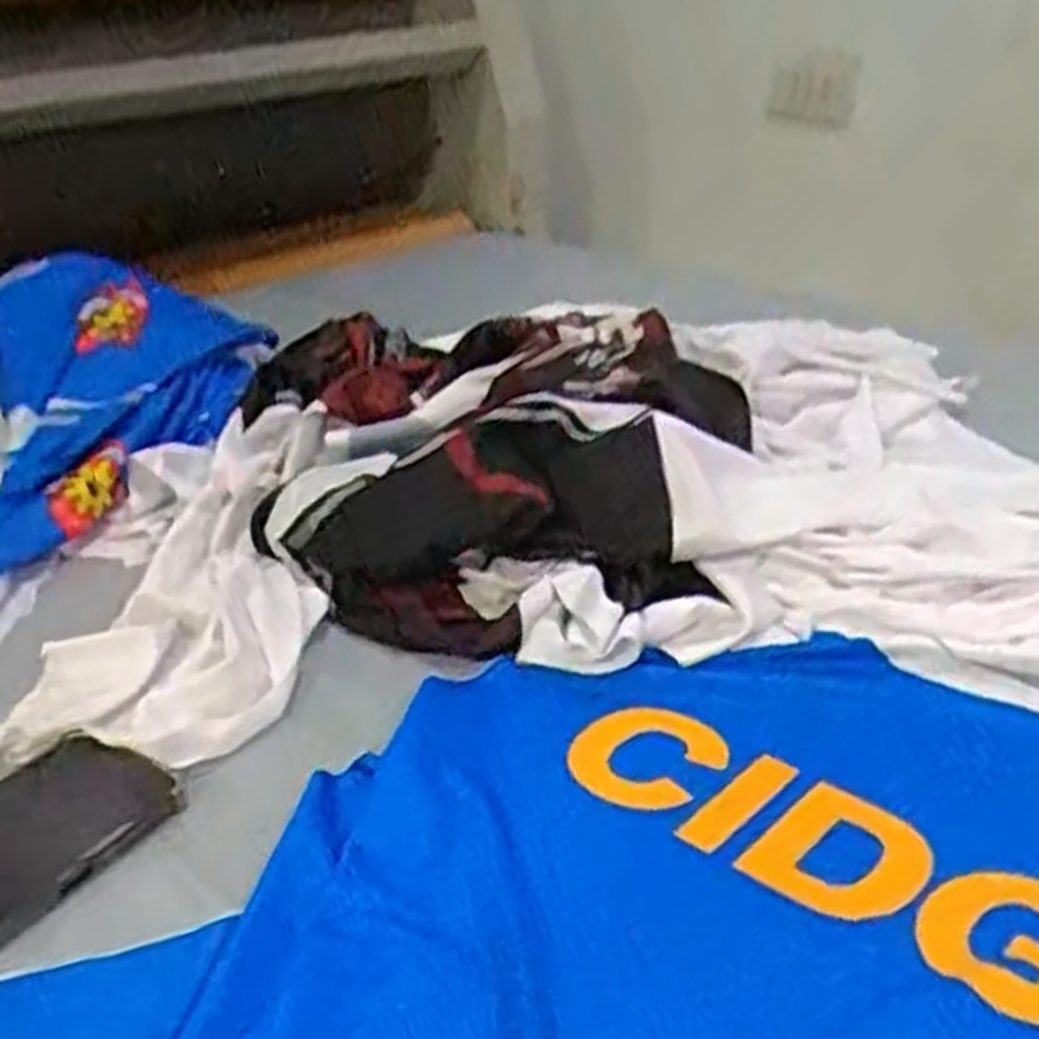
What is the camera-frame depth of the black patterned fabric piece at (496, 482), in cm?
78.1
